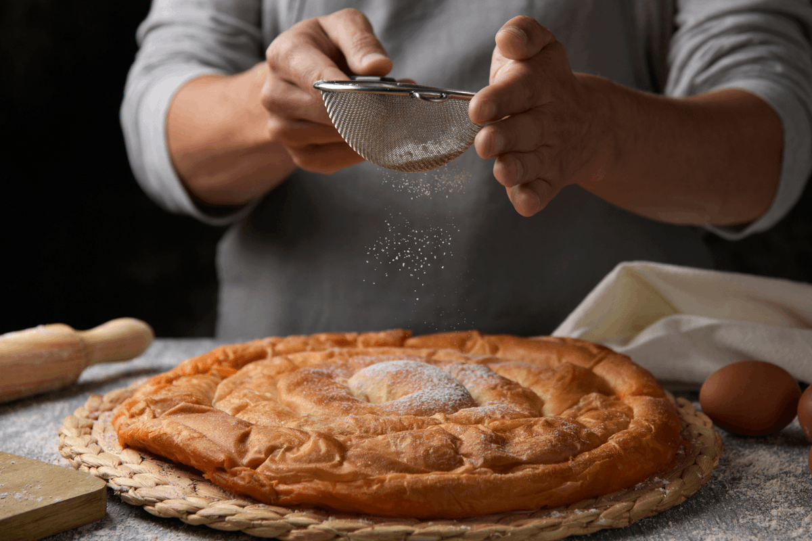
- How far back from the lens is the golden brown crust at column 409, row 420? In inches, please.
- 18.8 in
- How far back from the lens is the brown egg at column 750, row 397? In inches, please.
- 21.3 in
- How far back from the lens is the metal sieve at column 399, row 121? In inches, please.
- 21.0 in
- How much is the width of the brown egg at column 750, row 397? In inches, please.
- 1.7 in
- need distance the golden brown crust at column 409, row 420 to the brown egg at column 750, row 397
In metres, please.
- 0.210 m
